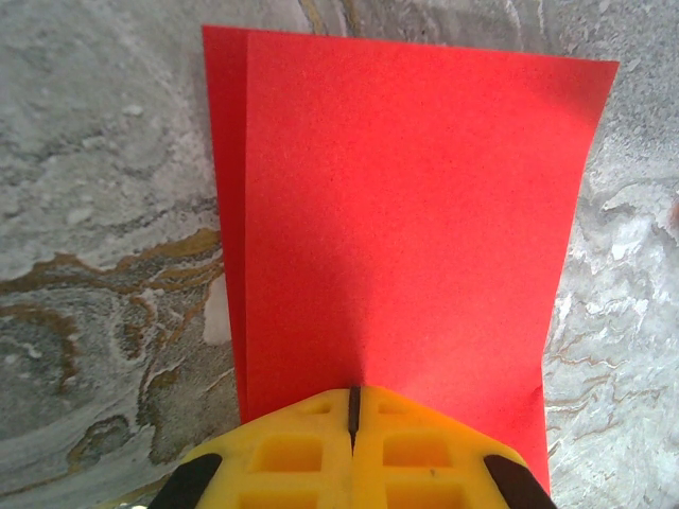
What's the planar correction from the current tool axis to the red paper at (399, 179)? 0.009 m to the right and 0.051 m up
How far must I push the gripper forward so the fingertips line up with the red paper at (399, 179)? 0.008 m
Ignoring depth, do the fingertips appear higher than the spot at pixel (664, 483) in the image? yes
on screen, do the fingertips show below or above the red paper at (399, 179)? below
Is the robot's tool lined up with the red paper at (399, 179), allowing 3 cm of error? no
